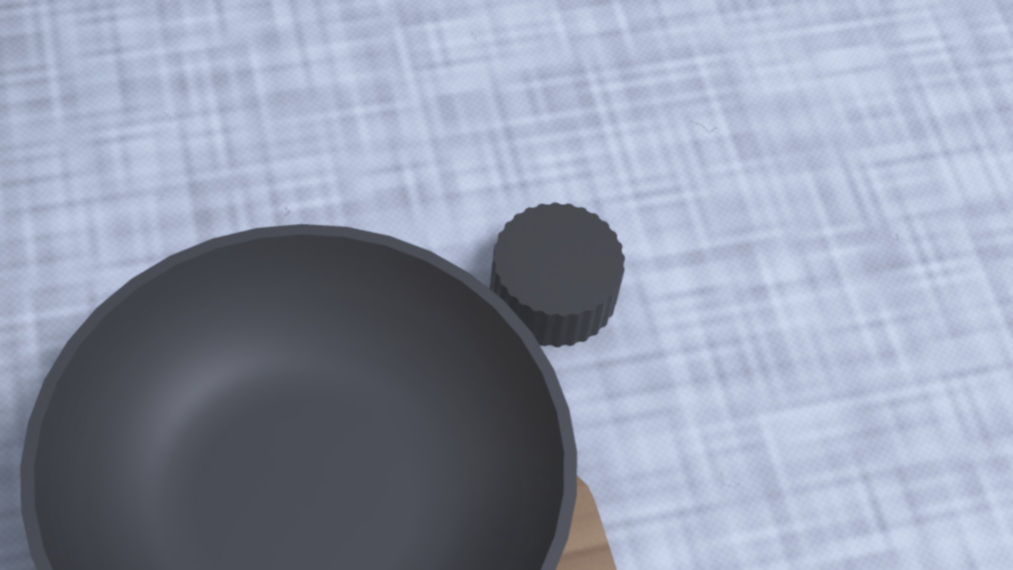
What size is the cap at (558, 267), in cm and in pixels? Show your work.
True span ≈ 3.5 cm
Edges: (513, 216), (607, 321)
Span in the image = √((607 − 513)² + (321 − 216)²) = 141 px
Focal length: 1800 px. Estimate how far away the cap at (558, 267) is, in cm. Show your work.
Depth = focal length × true span ÷ span in the image = 1800 × 3.5 ÷ 141 = 44.7 cm
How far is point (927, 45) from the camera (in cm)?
51.3
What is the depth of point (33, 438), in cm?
40.1
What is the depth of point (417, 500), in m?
0.42
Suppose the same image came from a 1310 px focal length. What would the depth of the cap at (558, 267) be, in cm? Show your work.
Depth = focal length × true span ÷ span in the image = 1310 × 3.5 ÷ 141 = 32.5 cm
